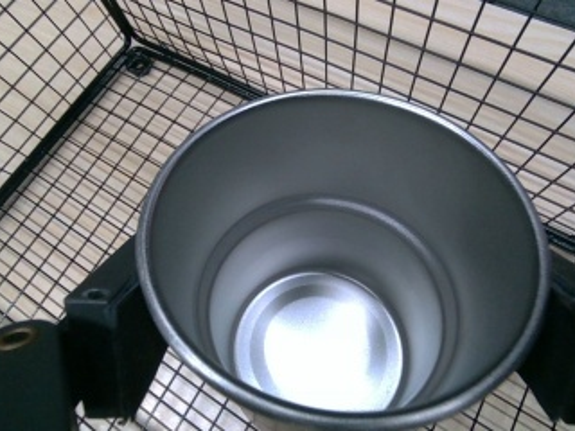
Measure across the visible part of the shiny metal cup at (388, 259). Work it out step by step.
Real span ≈ 6.9 cm
Edges: (139, 259), (547, 259)
Apparent span = 547 - 139 = 408 px
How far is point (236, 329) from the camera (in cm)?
11.6
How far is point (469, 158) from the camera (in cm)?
8.3
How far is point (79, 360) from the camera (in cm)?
5.9
